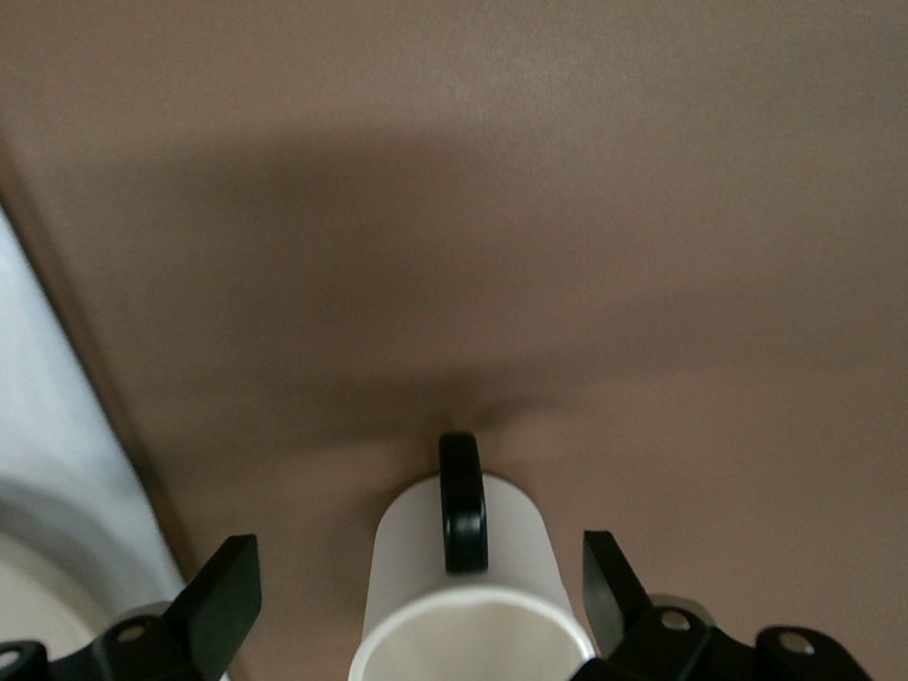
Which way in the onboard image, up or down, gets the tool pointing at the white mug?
down
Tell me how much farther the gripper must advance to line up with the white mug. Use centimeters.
4.1 centimeters
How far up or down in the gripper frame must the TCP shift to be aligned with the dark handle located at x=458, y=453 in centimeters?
up: 0.6 centimeters
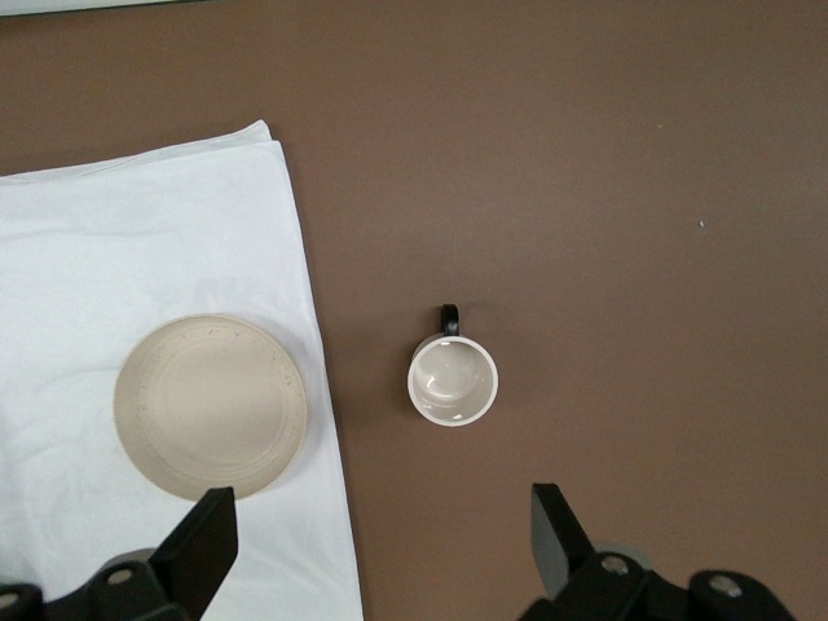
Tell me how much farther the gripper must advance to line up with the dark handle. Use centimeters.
40.8 centimeters
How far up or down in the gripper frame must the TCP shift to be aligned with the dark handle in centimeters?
up: 0.8 centimeters
